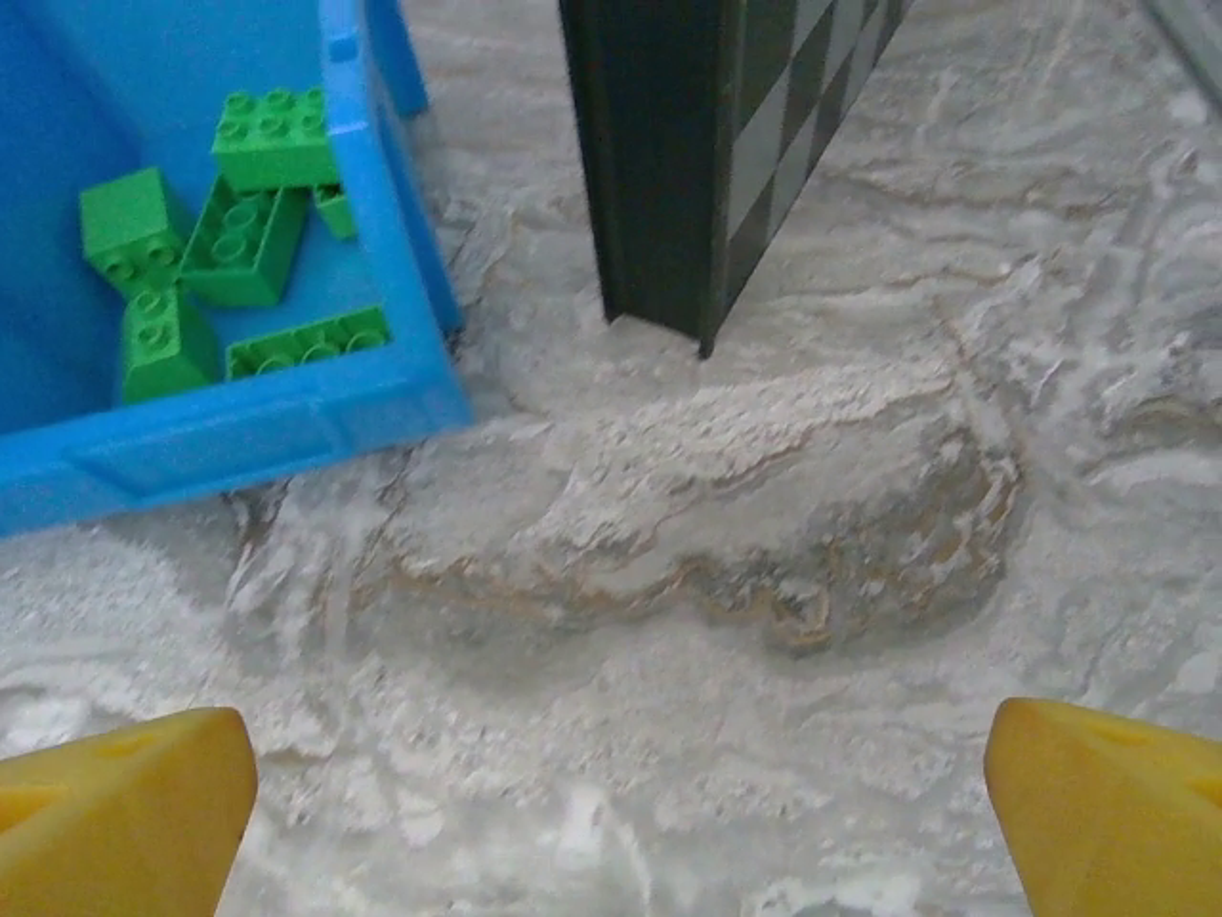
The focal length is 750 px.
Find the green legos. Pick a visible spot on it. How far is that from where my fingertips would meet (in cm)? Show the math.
Where the fingertips would meet: pixel (622, 741), depth ≈ 9.3 cm
Green legos: pixel (210, 239), depth ≈ 29.2 cm
Forward = object depth - fingertip depth = 29.2 - 9.3 = 19.9 cm
Right of the fingertips ≈ -16.0 cm
Down from the fingertips ≈ -12.2 cm
Total distance = √(forward² + right² + down²) = √(19.9² + (-16.0)² + (-12.2)²) = 28.3 cm
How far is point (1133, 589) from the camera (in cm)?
22.0
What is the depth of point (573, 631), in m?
0.229
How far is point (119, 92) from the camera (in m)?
0.328
